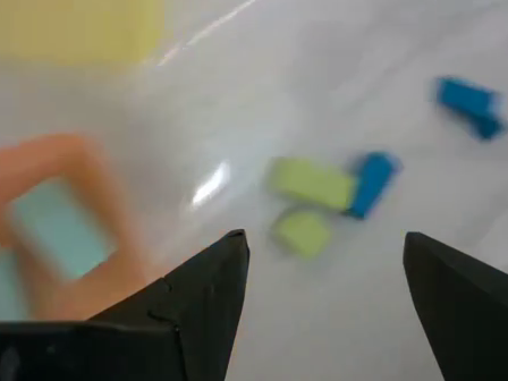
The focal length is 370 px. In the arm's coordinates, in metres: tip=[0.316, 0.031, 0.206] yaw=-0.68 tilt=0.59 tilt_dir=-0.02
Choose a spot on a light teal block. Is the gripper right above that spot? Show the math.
Light teal block: at (56, 225)
Where the gripper would land: (189, 208)
Offset right in the image ≈ -0.085 m
Offset up in the image ≈ -0.006 m
Image right, in the arm's axes = (cos(yaw), sin(yaw)) = (cos(-0.68), sin(-0.68)) = (0.778, -0.629)
Image up, in the arm's axes = (-sin(yaw), cos(yaw)) = (0.629, 0.778)
Move = offset right × image right + offset up × image up = -0.085 × (0.778, -0.629) + (-0.006) × (0.629, 0.778) = (-0.070, 0.049) m
Goal = tip + move = (0.316, 0.031) + (-0.070, 0.049) = (0.246, 0.080) m
Length of the move = √((-0.070)² + 0.049²) = 0.085 m
Lined up (within 0.02 m)? 0.085 ≥ 0.02, so no
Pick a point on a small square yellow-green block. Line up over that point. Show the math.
Small square yellow-green block: at (322, 185)
Where the gripper would land: (189, 208)
Offset right in the image ≈ 0.100 m
Offset up in the image ≈ 0.016 m
Image right, in the arm's axes = (cos(yaw), sin(yaw)) = (cos(-0.68), sin(-0.68)) = (0.778, -0.629)
Image up, in the arm's axes = (-sin(yaw), cos(yaw)) = (0.629, 0.778)
Move = offset right × image right + offset up × image up = 0.100 × (0.778, -0.629) + 0.016 × (0.629, 0.778) = (0.088, -0.050) m
Goal = tip + move = (0.316, 0.031) + (0.088, -0.050) = (0.404, -0.019) m
Length of the move = √(0.088² + (-0.050)²) = 0.101 m
Lined up to begin with (within 0.02 m)? 0.101 ≥ 0.02, so no
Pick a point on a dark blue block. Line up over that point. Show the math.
Dark blue block: at (375, 171)
Where the gripper would land: (189, 208)
Offset right in the image ≈ 0.155 m
Offset up in the image ≈ 0.029 m
Image right, in the arm's axes = (cos(yaw), sin(yaw)) = (cos(-0.68), sin(-0.68)) = (0.778, -0.629)
Image up, in the arm's axes = (-sin(yaw), cos(yaw)) = (0.629, 0.778)
Move = offset right × image right + offset up × image up = 0.155 × (0.778, -0.629) + 0.029 × (0.629, 0.778) = (0.139, -0.075) m
Goal = tip + move = (0.316, 0.031) + (0.139, -0.075) = (0.455, -0.044) m
Length of the move = √(0.139² + (-0.075)²) = 0.158 m
Lined up to begin with (within 0.02 m)? 0.158 ≥ 0.02, so no
